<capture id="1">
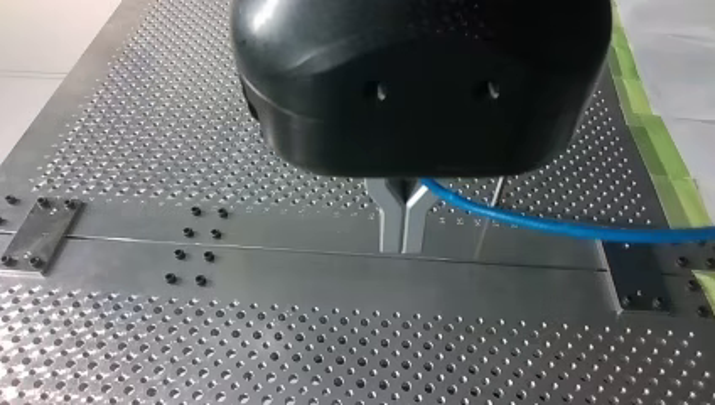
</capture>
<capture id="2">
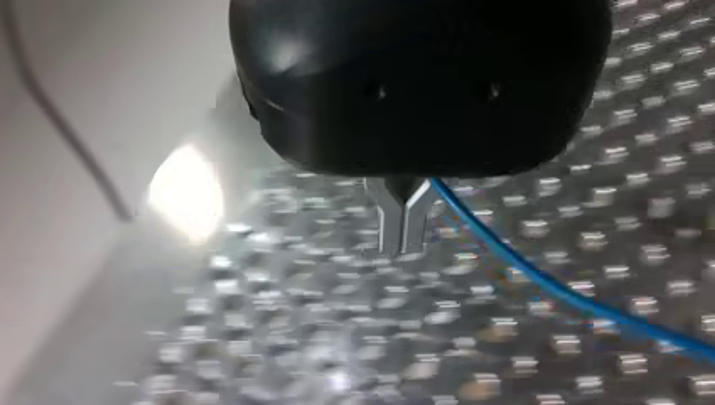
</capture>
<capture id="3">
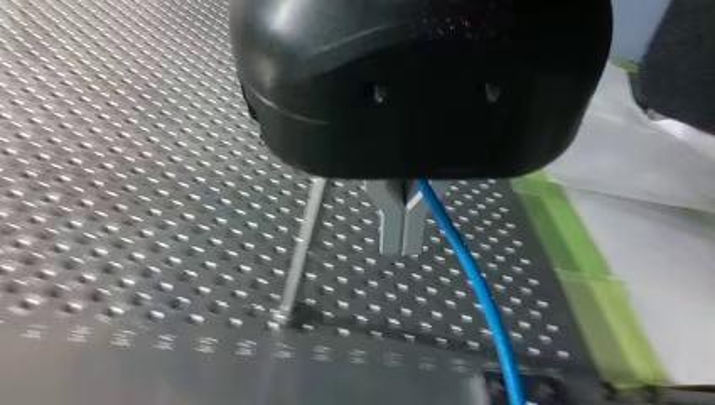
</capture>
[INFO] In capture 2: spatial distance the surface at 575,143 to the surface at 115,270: 20 cm.
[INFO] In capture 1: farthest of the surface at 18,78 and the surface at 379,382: The surface at 18,78.
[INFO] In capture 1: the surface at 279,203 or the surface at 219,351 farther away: The surface at 279,203.
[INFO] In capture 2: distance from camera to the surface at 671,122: 20 cm.
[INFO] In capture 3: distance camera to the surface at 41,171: 33 cm.
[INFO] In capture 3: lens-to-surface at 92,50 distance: 46 cm.
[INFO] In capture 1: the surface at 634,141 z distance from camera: 67 cm.
